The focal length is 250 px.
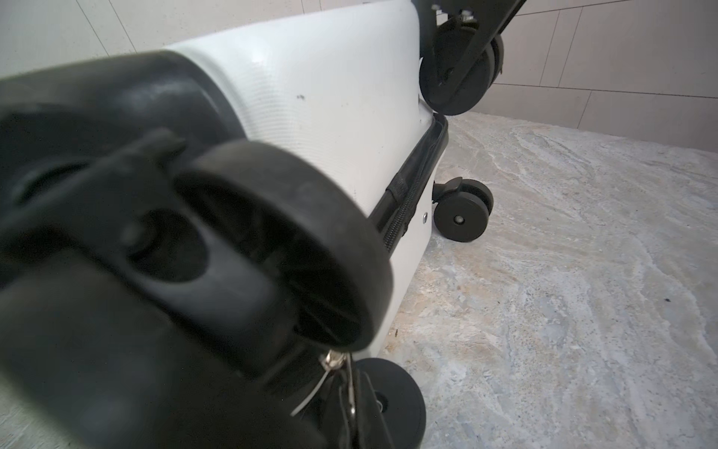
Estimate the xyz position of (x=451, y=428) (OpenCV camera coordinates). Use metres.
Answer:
(0.069, 0.119, 0.167)

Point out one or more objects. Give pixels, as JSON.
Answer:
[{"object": "wheel", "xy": [287, 249]}]

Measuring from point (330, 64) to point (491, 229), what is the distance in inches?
10.61

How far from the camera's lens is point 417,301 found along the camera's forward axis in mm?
244

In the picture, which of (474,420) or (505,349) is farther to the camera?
(505,349)

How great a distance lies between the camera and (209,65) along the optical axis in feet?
0.233

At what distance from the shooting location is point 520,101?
1.928 feet

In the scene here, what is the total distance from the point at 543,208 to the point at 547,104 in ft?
1.253

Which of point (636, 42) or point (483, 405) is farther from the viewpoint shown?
point (636, 42)

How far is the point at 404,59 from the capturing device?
16.8cm

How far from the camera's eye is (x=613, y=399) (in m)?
0.165

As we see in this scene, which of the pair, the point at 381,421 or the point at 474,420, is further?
the point at 474,420

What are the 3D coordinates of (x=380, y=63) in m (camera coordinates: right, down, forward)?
(0.018, -0.091, 0.140)

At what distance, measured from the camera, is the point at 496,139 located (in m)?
0.482

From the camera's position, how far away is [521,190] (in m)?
0.347

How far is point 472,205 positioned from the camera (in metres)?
0.267

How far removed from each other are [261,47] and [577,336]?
27.0 cm

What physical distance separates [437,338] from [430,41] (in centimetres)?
22.0
